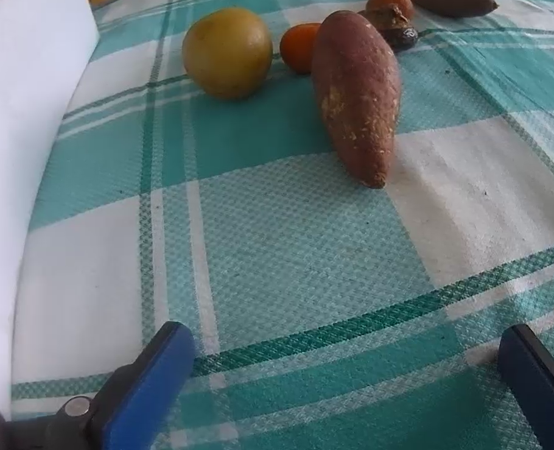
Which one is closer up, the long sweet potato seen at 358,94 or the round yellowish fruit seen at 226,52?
Comparing the long sweet potato seen at 358,94 and the round yellowish fruit seen at 226,52, the smaller distance from the camera belongs to the long sweet potato.
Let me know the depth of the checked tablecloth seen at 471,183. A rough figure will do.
In this image, the depth of the checked tablecloth seen at 471,183 is roughly 139 millimetres.
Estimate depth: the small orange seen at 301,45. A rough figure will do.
The z-distance from the camera to the small orange seen at 301,45 is 187 millimetres.
